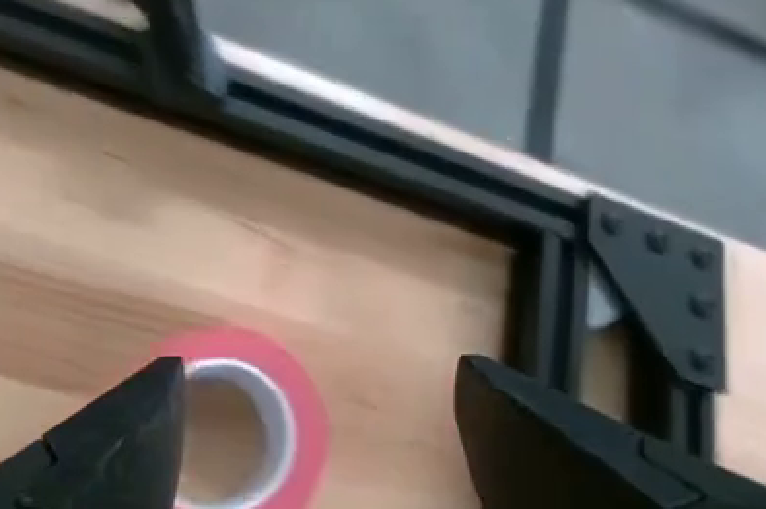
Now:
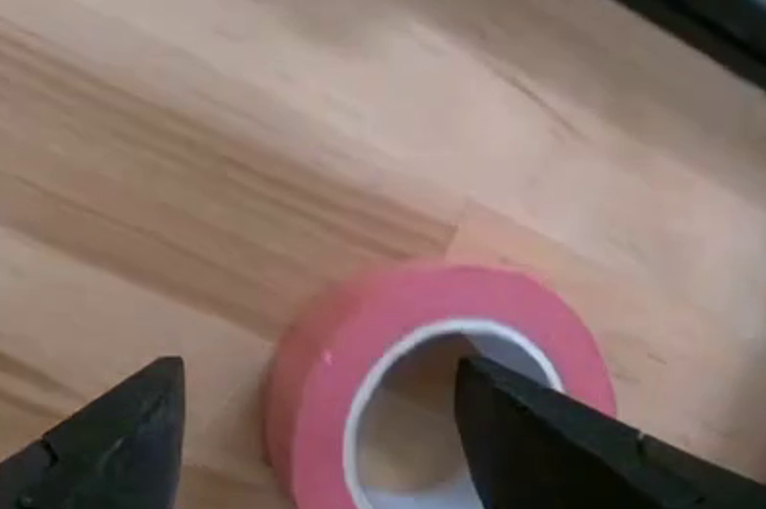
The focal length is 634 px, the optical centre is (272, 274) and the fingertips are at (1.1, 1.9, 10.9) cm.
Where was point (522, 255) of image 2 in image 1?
[274, 332]
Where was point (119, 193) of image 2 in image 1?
out of view
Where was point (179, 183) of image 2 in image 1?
[38, 313]
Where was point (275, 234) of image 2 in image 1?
[104, 337]
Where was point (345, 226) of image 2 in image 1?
[150, 326]
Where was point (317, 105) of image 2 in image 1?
[124, 256]
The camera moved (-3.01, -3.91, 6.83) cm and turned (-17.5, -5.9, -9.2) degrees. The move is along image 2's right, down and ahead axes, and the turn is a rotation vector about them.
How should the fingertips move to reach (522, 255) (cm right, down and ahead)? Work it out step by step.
Match in image 1: (274, 332)
Lens distortion: small
Without the rotation = (274, 332) rotated by (17.5, 5.9, 9.2) degrees = (347, 142)
Disparity in x = 347 - 522 = -175 px
Pixels from centre = 347 - 272 = 75 px
Depth = (focal length * move right - pixels from centre * move ahead) / disparity = (634 * (-3.01) - 75 * 6.83) / (-175) = (-1908.34 - 512.25) / (-175) = -2420.59 / (-175) = 13.8 cm
Right of the camera = (x - centre x) * depth / focal length = (522 - 272) * 13.8 / 634 = 5.4 cm
Down from the camera = (y - centre y) * depth / focal length = (255 - 274) * 13.8 / 634 = -0.4 cm
From the fingertips = (right, down, depth) - fingertips = (5.4, -0.4, 13.8) - (1.1, 1.9, 10.9) = (4.3, -2.3, 2.9) cm
Would the fingertips close on that exact spot? no
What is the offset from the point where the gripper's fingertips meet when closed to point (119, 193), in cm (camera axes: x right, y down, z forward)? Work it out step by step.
Match in image 1: out of view, so can't triangulate
Depth ≈ 11.8 cm
Right of the camera = (x - centre x) * depth / focal length = (119 - 272) * 11.8 / 634 = -2.8 cm
Down from the camera = (y - centre y) * depth / focal length = (193 - 274) * 11.8 / 634 = -1.5 cm
From the fingertips = (right, down, depth) - fingertips = (-2.8, -1.5, 11.8) - (1.1, 1.9, 10.9) = (-3.9, -3.4, 0.9) cm
Would the fingertips close on that exact spot? no
